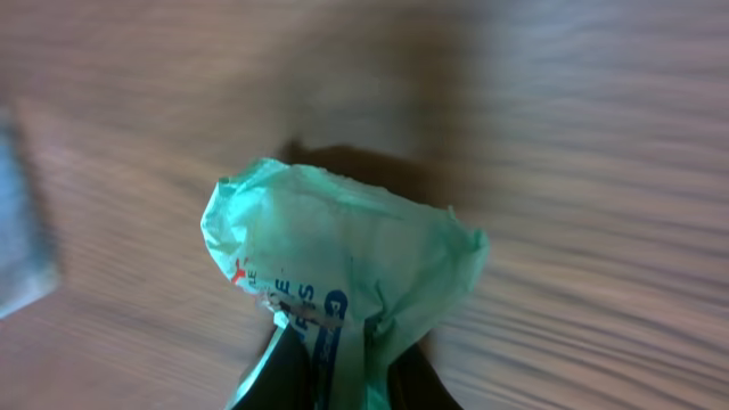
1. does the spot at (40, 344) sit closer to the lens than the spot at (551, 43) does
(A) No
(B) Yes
(A)
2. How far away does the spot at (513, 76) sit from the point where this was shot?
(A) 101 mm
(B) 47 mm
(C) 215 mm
(A)
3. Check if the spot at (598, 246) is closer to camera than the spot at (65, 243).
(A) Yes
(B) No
(A)
